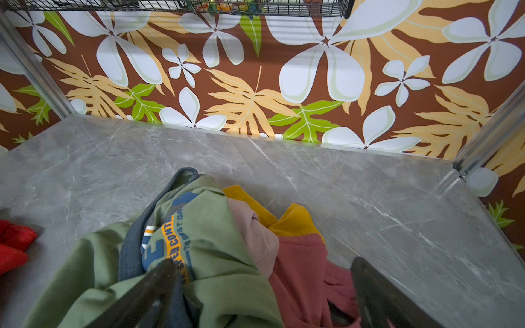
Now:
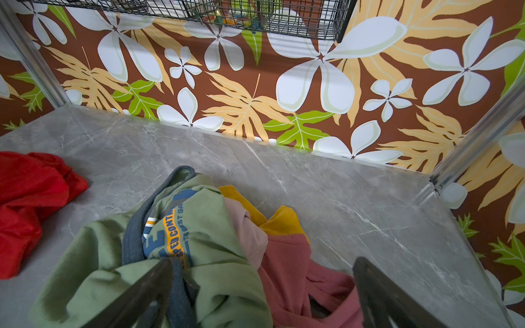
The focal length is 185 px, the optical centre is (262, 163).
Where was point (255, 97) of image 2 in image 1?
[258, 91]
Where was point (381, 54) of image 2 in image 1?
[392, 31]
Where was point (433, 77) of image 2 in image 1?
[454, 51]
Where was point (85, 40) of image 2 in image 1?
[83, 48]
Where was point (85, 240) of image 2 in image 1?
[81, 254]
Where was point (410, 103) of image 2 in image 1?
[428, 83]
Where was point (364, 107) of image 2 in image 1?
[376, 92]
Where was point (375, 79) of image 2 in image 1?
[387, 59]
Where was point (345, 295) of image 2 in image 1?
hidden
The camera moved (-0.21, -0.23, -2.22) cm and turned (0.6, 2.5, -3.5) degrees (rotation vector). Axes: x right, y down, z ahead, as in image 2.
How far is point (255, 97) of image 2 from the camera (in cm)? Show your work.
In image 1: (258, 91)
Lens distortion: small
With the camera's turn undone = (258, 91) rotated by (-0.6, -2.5, 3.5) degrees = (254, 93)
Shift in y = 93 - 97 = -4 px, too small to triangulate
Depth: about 48.8 cm
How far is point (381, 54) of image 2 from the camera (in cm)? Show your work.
In image 1: (392, 31)
Lens distortion: small, but non-square pixels can throw off triangulation
Depth: about 36.9 cm
